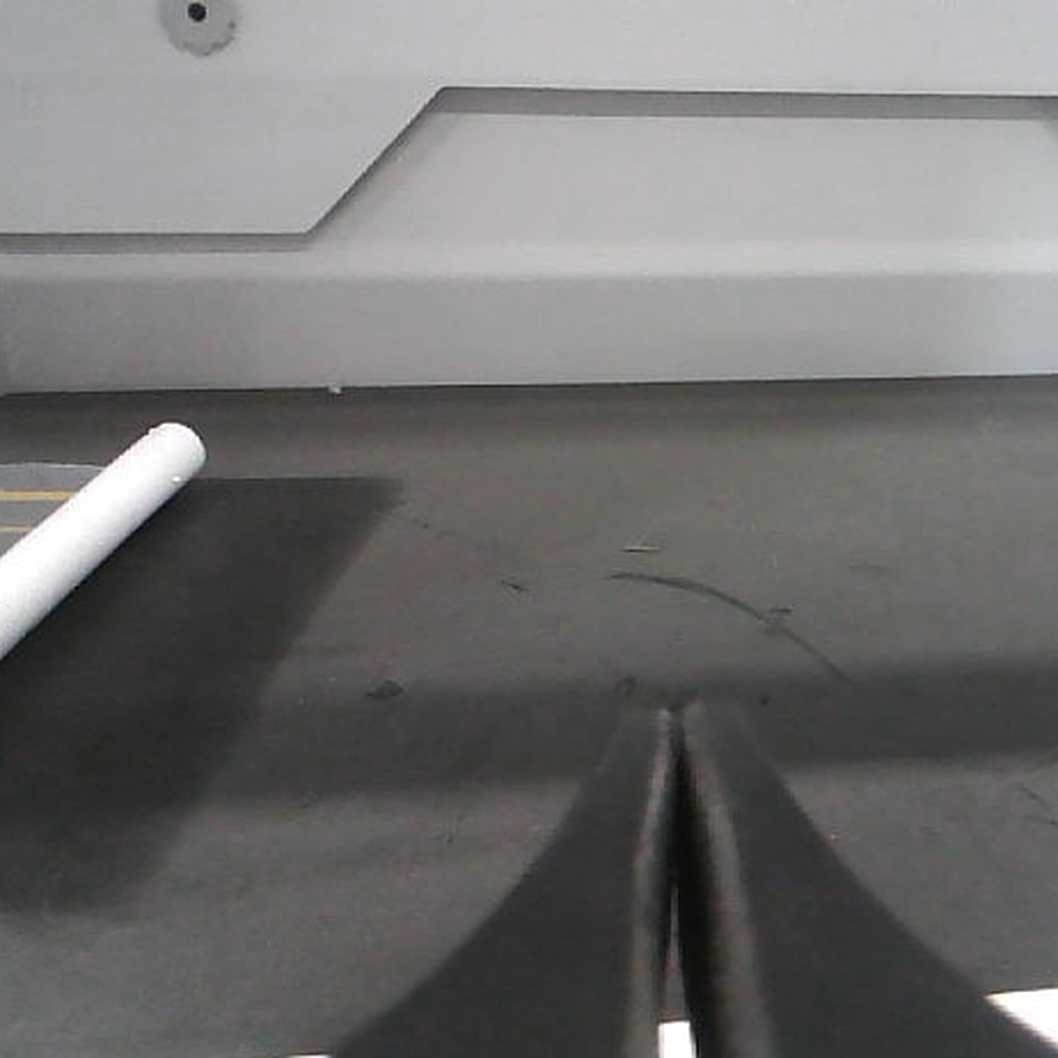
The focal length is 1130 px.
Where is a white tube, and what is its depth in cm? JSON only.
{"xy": [69, 543], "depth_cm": 56.5}
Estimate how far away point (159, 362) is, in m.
0.946
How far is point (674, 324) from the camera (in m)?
0.987
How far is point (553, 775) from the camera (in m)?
0.431
